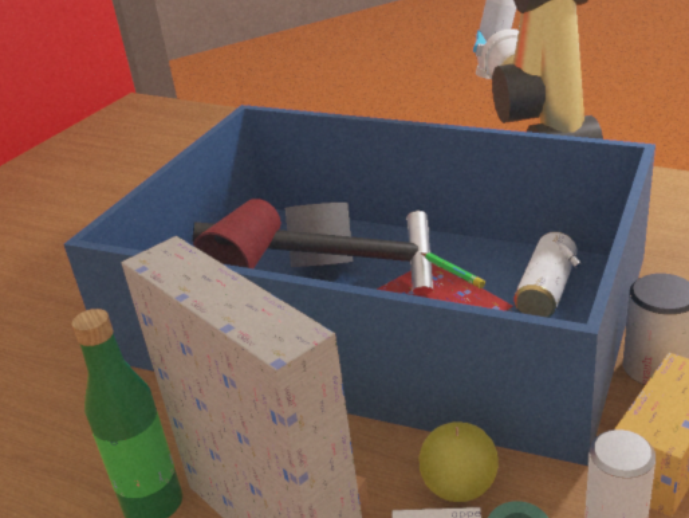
**Question:** Say the depth of pixel <140, 426>. Give it in millimeters. Digits only.
**Answer:** 794

**Question:** Is the can located at <617, 502> less than 400mm from the camera? Reply YES or NO.
**Answer:** NO

**Question:** Which sits closer to the camera, pixel <192, 112> or pixel <117, 418>, in this frame?
**Answer:** pixel <117, 418>

**Question:** Guess how far pixel <461, 185> is from the lens. Give it in millimeters. Digits only.
**Answer:** 1191

